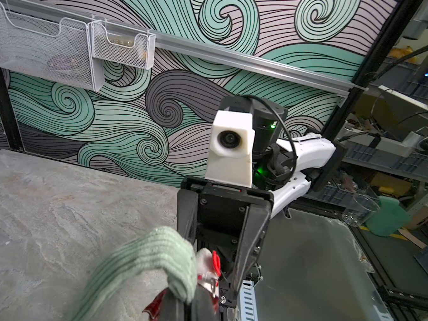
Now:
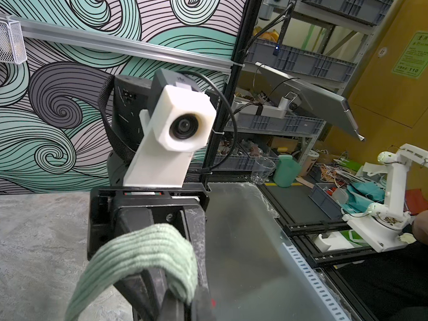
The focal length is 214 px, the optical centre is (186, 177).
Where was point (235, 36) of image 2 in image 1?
[363, 55]
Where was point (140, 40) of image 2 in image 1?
[253, 54]
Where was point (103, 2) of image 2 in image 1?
[227, 18]
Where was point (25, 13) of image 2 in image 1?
[160, 26]
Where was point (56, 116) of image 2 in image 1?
[161, 115]
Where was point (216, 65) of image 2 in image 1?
[331, 86]
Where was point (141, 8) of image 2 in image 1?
[262, 24]
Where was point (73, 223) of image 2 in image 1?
[155, 212]
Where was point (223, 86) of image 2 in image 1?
[333, 108]
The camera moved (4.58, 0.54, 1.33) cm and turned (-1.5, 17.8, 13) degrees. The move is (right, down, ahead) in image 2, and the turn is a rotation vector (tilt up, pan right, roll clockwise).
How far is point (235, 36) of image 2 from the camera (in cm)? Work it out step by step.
In image 1: (363, 55)
Lens distortion: small, but non-square pixels can throw off triangulation
Depth: about 61.4 cm
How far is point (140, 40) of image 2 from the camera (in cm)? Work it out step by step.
In image 1: (253, 54)
Lens distortion: small, but non-square pixels can throw off triangulation
Depth: about 55.7 cm
